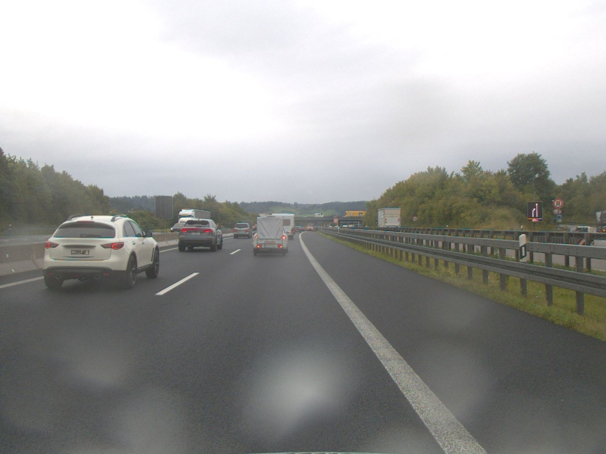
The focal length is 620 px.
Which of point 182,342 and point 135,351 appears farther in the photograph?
point 182,342

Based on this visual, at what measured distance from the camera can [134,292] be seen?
13.4 m

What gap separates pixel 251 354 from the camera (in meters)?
7.27

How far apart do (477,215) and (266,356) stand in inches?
2705

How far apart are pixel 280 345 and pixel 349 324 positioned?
186 cm

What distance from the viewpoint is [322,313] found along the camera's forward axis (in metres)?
10.8

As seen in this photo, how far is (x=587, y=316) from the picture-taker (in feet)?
35.8

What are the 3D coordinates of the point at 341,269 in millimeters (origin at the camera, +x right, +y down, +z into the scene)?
(1298, 1368, 21058)

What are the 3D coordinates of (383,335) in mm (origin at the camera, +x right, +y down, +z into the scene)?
(1136, 1448, 8788)

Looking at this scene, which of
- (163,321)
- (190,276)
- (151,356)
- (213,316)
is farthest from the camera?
(190,276)

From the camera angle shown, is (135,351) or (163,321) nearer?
(135,351)

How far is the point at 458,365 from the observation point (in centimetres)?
682

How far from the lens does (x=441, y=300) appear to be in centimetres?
1278

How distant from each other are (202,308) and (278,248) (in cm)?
1832

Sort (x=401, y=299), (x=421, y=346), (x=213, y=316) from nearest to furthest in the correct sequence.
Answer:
(x=421, y=346), (x=213, y=316), (x=401, y=299)

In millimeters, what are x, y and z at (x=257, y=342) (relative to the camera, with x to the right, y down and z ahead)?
(-593, 1426, 8067)

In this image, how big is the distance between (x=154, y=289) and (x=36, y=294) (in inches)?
99.3

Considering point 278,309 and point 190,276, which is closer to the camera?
point 278,309

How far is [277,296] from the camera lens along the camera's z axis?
13.1 m

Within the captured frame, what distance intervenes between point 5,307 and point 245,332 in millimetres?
5078

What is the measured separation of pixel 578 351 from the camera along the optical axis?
7.79 m

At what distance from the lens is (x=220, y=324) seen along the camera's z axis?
9477 millimetres

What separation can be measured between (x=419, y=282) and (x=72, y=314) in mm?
9194
